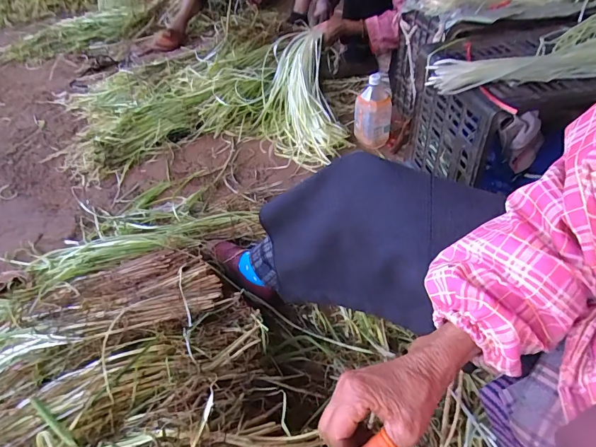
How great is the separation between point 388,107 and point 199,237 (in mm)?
588

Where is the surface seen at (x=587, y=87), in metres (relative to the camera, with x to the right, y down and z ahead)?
(0.501, -0.236, 0.691)

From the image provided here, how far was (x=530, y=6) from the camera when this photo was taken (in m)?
0.883

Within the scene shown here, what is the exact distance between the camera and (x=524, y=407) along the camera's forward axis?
326 mm

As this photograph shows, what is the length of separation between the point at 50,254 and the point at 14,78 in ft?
2.908

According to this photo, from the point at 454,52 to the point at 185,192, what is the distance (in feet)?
2.278

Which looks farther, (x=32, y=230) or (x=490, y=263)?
(x=32, y=230)

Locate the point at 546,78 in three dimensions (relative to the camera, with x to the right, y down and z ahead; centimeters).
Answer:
(43.3, -25.3, 69.5)

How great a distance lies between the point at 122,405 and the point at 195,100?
3.007 ft

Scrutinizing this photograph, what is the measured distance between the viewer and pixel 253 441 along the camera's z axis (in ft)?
1.636

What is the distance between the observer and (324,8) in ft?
4.368

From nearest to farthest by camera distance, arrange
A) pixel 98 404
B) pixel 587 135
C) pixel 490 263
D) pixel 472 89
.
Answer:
pixel 587 135 < pixel 490 263 < pixel 98 404 < pixel 472 89

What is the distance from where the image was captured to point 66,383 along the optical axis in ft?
1.797

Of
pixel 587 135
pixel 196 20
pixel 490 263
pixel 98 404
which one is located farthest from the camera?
pixel 196 20

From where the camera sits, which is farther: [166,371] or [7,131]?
[7,131]

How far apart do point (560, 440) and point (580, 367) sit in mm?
57

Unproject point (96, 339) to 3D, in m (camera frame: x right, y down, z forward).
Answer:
(-0.307, 0.176, 0.608)

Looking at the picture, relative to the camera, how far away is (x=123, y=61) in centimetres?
150.6

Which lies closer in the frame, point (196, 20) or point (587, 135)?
point (587, 135)

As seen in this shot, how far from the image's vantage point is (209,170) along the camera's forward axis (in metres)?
1.087

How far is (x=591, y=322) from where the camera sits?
31.6cm

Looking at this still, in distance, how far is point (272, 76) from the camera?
4.076ft

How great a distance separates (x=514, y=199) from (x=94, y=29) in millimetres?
1749
